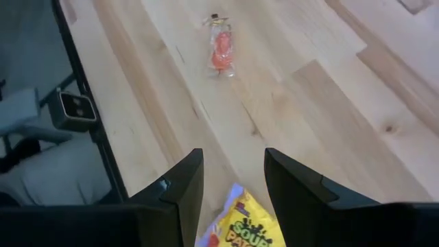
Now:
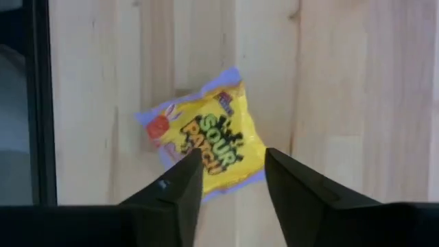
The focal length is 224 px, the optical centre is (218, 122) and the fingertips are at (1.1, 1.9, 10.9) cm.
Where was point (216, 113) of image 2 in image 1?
[240, 218]
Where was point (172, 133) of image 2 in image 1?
[222, 244]
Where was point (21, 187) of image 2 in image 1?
out of view
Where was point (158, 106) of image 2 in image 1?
[207, 230]
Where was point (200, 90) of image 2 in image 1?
[224, 208]
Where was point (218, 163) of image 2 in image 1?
out of view
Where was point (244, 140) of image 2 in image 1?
[265, 227]
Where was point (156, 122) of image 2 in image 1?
[211, 241]
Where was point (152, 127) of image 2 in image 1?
[210, 245]
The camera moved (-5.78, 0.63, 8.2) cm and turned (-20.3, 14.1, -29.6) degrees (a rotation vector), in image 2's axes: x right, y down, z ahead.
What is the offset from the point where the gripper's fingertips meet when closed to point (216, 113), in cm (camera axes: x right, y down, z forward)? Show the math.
Same point in image 1: (240, 218)
Lens distortion: small
With the camera's turn undone = (240, 218) rotated by (20.3, -14.1, 29.6) degrees = (159, 122)
Parallax in x = 159 - 216 = -57 px
Pixels from centre = 159 - 218 = -59 px
Depth = (focal length * move right - pixels from centre * move ahead) / parallax = (224 * (-5.78) - (-59) * 8.2) / (-57) = (-1294.72 - (-483.8)) / (-57) = -810.92 / (-57) = 14.2 cm
Right of the camera = (x - centre x) * depth / focal length = (216 - 218) * 14.2 / 224 = -0.1 cm
Down from the camera = (y - centre y) * depth / focal length = (113 - 122) * 14.2 / 224 = -0.6 cm
Offset = (right, down, depth) - fingertips = (-0.1, -0.6, 14.2) - (1.1, 1.9, 10.9) = (-1.2, -2.5, 3.3) cm
If I closed now, would that point be between the fingertips? no
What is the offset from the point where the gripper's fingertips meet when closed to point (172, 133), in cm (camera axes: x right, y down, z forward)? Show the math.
Same point in image 1: (222, 244)
Lens distortion: small
With the camera's turn undone = (222, 244) rotated by (20.3, -14.1, 29.6) degrees = (132, 135)
Parallax in x = 132 - 172 = -40 px
Pixels from centre = 132 - 218 = -86 px
Depth = (focal length * move right - pixels from centre * move ahead) / parallax = (224 * (-5.78) - (-86) * 8.2) / (-40) = (-1294.72 - (-705.2)) / (-40) = -589.52 / (-40) = 14.7 cm
Right of the camera = (x - centre x) * depth / focal length = (172 - 218) * 14.7 / 224 = -3.0 cm
Down from the camera = (y - centre y) * depth / focal length = (133 - 122) * 14.7 / 224 = 0.7 cm
Offset = (right, down, depth) - fingertips = (-3.0, 0.7, 14.7) - (1.1, 1.9, 10.9) = (-4.1, -1.2, 3.8) cm
If I closed now, would that point be between the fingertips? no
